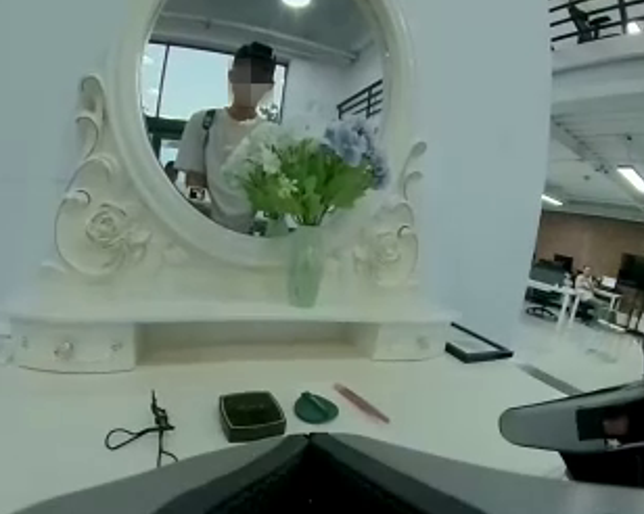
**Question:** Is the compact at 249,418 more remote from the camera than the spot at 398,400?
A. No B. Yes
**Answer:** A

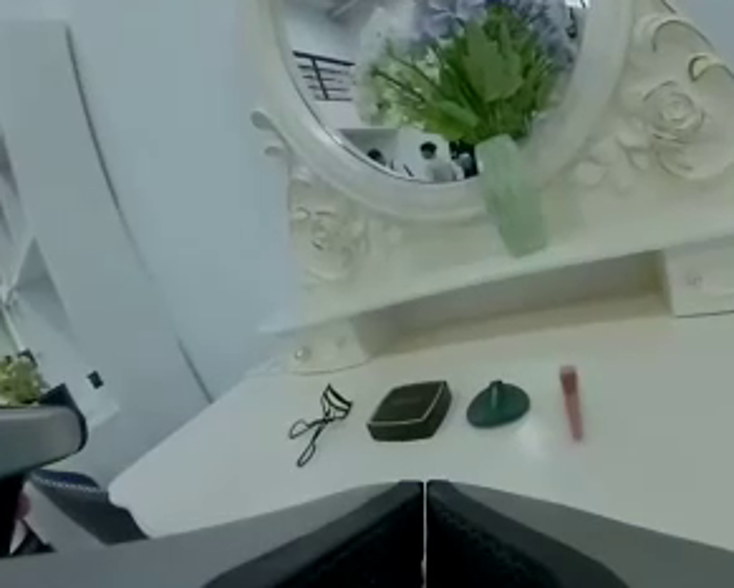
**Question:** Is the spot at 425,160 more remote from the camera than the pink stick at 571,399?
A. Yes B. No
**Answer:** A

